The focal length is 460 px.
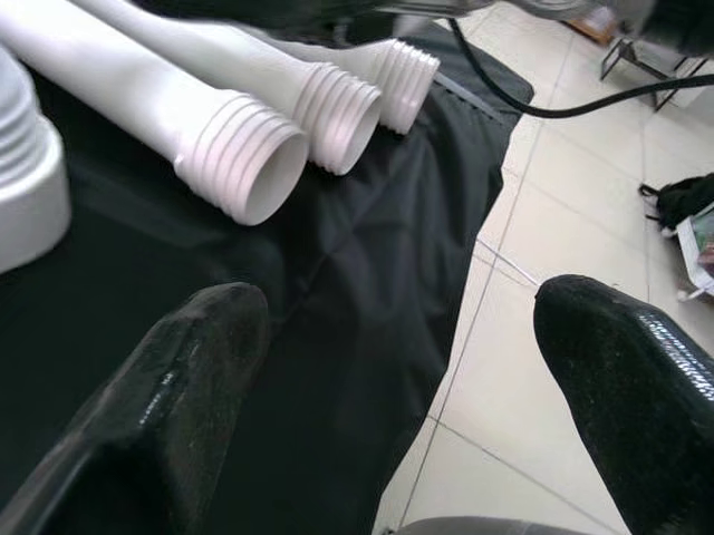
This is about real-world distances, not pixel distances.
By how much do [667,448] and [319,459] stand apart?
0.134m

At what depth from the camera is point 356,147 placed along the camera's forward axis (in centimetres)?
24.8

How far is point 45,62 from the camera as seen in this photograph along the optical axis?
0.632 feet

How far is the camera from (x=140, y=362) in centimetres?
6.5

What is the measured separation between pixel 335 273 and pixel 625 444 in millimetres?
168

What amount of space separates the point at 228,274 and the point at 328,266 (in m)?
0.051

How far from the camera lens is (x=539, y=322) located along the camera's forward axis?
10.1 centimetres

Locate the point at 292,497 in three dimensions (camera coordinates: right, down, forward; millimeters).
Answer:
(-24, 82, 160)

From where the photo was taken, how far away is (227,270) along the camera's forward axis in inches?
7.75

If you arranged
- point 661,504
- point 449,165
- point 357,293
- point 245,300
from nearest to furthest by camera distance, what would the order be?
point 661,504 < point 245,300 < point 357,293 < point 449,165

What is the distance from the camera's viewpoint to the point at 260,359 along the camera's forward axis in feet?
0.340

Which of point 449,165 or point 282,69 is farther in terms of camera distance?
point 449,165

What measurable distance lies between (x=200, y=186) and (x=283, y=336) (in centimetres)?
7.1

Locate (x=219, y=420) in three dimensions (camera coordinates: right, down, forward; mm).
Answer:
(-24, 26, 77)

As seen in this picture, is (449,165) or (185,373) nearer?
(185,373)

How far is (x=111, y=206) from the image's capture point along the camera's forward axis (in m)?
0.191

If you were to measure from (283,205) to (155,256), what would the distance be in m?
0.066

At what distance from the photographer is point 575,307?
0.086 metres

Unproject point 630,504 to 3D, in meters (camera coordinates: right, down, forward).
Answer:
(0.041, 0.036, 0.069)

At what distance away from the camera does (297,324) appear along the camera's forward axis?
0.665 ft

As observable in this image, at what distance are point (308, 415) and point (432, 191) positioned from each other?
0.173 meters

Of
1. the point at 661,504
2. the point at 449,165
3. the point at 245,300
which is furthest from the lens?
the point at 449,165

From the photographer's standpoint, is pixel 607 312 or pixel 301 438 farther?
pixel 301 438
